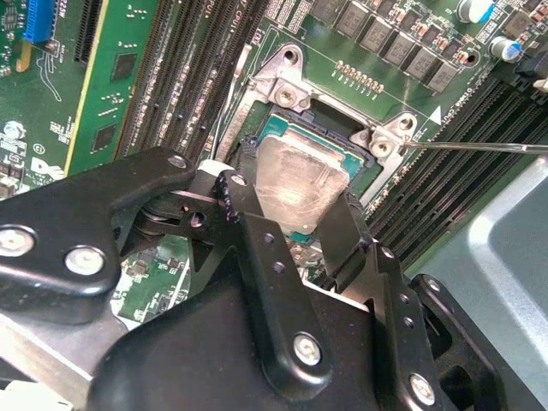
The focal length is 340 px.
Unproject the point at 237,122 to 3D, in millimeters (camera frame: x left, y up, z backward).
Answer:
(15, 35, -143)

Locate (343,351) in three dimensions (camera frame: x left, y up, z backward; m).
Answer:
(-0.016, -0.032, -0.074)

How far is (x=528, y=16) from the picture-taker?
11.9 cm

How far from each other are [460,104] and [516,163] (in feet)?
0.14

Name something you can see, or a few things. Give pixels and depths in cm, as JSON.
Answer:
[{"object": "green circuit board", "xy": [287, 35], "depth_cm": 12.5}, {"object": "thin silver lever rod", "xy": [479, 148], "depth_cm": 11.0}, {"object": "small flat square cpu", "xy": [301, 182], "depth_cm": 14.5}]

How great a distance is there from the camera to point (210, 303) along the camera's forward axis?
67mm

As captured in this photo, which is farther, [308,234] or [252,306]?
[308,234]

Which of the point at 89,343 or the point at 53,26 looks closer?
the point at 89,343

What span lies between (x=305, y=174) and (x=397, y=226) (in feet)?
0.20

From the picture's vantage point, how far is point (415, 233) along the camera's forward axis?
0.17 meters

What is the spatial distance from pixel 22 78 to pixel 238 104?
88mm

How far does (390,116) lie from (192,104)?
82 mm

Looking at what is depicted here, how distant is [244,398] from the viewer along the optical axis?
5.4cm

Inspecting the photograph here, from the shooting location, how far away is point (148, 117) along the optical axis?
0.463 feet

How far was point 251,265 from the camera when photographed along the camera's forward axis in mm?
76

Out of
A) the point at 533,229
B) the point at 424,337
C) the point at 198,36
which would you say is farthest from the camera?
the point at 533,229

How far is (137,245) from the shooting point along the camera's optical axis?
94mm

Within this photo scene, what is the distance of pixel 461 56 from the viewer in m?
0.13
